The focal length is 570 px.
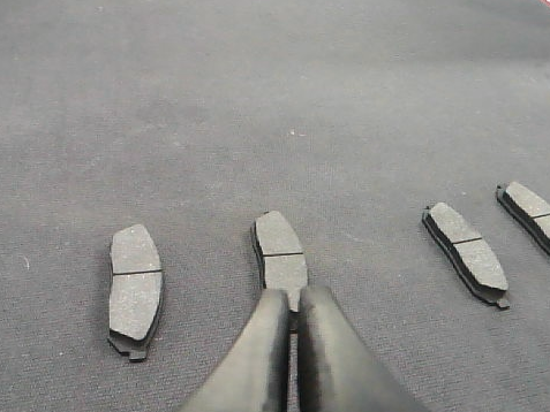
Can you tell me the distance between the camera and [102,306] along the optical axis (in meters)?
0.395

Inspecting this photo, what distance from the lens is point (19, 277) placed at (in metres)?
0.403

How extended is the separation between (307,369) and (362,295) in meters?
0.352

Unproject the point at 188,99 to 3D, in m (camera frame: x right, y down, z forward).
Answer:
(-0.092, -0.113, 0.602)

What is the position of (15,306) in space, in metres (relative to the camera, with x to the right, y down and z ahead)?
(-0.171, 0.066, 0.386)

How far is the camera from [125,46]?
66.5 centimetres

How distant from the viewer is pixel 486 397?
0.390m

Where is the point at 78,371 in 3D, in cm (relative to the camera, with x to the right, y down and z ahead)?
(-12.0, 10.1, 35.9)

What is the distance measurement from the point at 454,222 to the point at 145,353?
0.284 metres

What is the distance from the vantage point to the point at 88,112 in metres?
0.557

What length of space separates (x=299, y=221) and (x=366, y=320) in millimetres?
108

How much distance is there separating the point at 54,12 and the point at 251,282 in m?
0.474

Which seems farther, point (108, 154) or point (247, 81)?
point (247, 81)

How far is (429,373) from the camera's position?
39.6 centimetres

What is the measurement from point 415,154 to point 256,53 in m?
0.246

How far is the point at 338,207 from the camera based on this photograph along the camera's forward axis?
1.667ft

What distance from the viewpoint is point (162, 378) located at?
0.364 meters

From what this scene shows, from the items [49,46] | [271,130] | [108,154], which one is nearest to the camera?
[108,154]

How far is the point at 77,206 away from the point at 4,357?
13.7 centimetres

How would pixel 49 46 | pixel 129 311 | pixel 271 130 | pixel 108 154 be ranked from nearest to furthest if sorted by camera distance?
pixel 129 311
pixel 108 154
pixel 271 130
pixel 49 46

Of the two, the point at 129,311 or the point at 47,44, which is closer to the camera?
the point at 129,311

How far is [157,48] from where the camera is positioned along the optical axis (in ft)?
2.205
